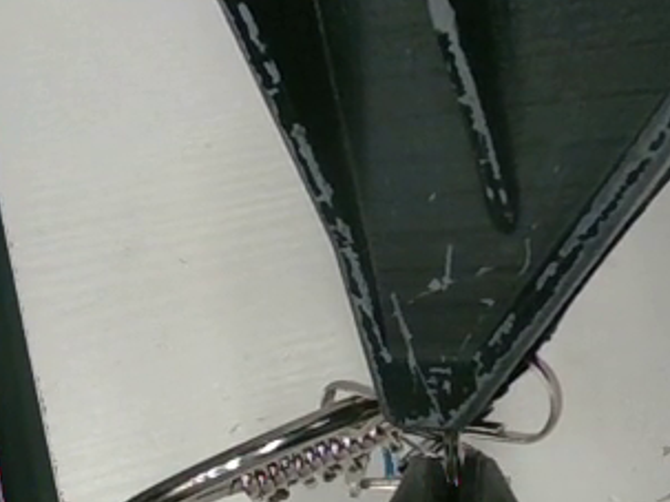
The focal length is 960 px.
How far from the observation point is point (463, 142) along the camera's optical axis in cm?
11.3

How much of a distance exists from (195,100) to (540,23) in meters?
0.302

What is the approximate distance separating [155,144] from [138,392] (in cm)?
9.7

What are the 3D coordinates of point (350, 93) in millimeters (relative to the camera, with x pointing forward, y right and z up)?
(119, 2, 19)

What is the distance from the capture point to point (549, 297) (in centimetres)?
11.4

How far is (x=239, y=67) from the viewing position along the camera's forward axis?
1.300 ft

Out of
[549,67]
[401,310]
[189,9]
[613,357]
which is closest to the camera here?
[549,67]

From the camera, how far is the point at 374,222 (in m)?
0.124

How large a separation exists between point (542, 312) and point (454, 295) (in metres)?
0.012

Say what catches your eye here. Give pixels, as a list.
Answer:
- keyring (211,483)

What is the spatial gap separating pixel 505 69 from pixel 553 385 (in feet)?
0.898

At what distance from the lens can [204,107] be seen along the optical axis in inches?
15.49

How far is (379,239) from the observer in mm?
125

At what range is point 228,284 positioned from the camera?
37.8 cm

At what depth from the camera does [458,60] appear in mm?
105

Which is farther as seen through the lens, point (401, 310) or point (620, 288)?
point (620, 288)

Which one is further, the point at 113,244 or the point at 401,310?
the point at 113,244

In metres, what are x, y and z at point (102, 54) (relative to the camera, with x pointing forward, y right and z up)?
(0.400, -0.089, 0.076)
